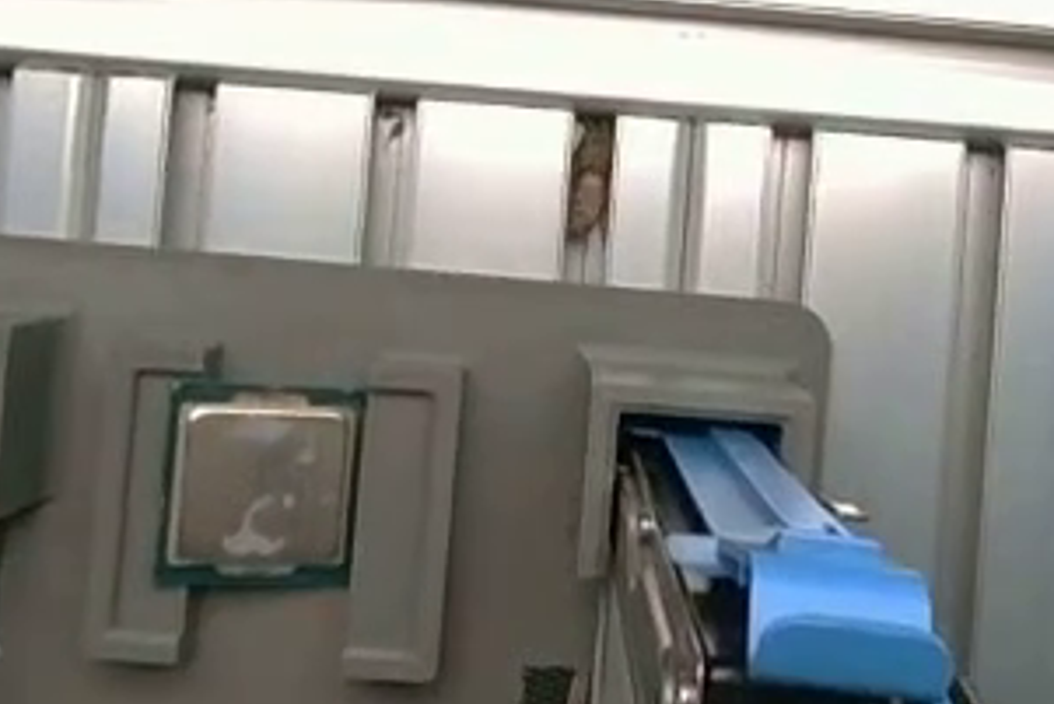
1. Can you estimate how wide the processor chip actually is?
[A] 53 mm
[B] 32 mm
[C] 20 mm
B
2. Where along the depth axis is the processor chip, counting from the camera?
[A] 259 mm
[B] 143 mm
A
